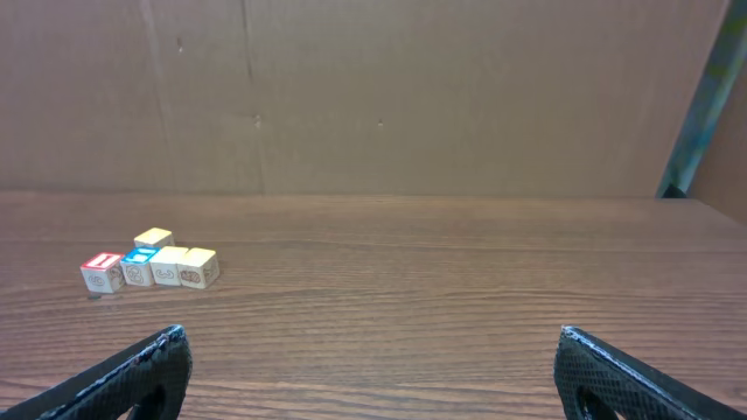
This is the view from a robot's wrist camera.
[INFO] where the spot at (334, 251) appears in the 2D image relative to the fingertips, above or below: above
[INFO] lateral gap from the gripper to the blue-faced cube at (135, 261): 25.0 cm to the left
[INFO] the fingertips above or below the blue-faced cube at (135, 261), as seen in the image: below
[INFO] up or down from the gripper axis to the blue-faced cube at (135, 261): down
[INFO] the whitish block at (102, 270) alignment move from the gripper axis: 27.7 cm to the left; 14.7 cm down
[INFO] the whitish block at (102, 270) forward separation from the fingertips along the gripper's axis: 25.1 cm
